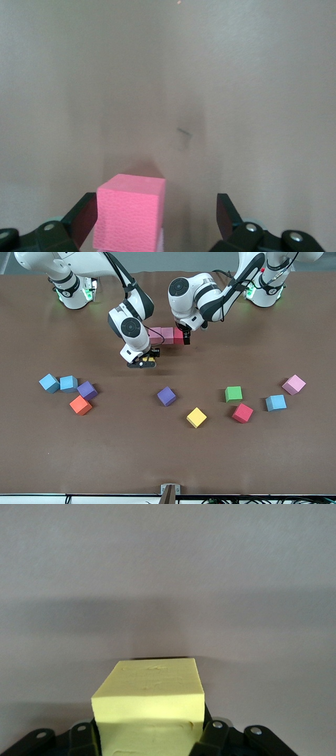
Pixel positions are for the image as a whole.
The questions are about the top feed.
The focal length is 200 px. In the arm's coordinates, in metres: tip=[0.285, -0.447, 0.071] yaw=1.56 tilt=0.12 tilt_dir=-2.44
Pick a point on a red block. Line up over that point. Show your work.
Red block: pixel (131, 210)
Going straight down, the gripper lands at: (158, 201)
Error right in the image ≈ -0.023 m
Error up in the image ≈ -0.006 m
Image right, in the arm's axes = (cos(yaw), sin(yaw)) = (cos(1.56), sin(1.56)) = (0.011, 1.000)
Image up, in the arm's axes = (-sin(yaw), cos(yaw)) = (-1.000, 0.011)
Move = error right × image right + error up × image up = -0.023 × (0.011, 1.000) + (-0.006) × (-1.000, 0.011) = (0.006, -0.023) m
Goal = tip + move = (0.285, -0.447) + (0.006, -0.023) = (0.291, -0.470) m
Distance to move = √(0.006² + (-0.023)²) = 0.024 m
Already lined up (within 0.02 m)? 0.024 ≥ 0.02, so no
